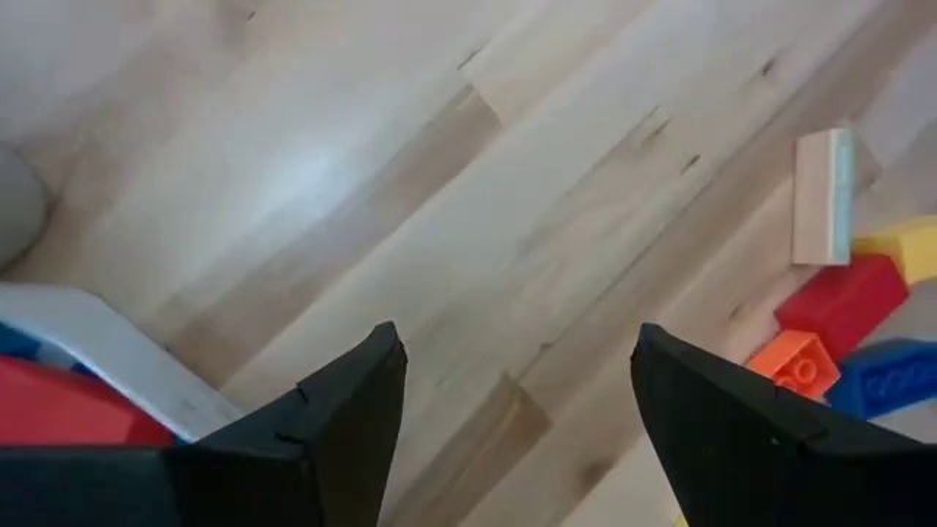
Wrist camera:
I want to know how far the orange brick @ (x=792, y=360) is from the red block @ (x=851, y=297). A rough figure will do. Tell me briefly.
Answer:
They're about 46 millimeters apart.
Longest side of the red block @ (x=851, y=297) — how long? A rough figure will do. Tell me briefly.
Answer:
My estimate is 61 millimeters.
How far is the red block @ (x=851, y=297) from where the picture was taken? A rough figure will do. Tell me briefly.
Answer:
257 millimeters from the camera.
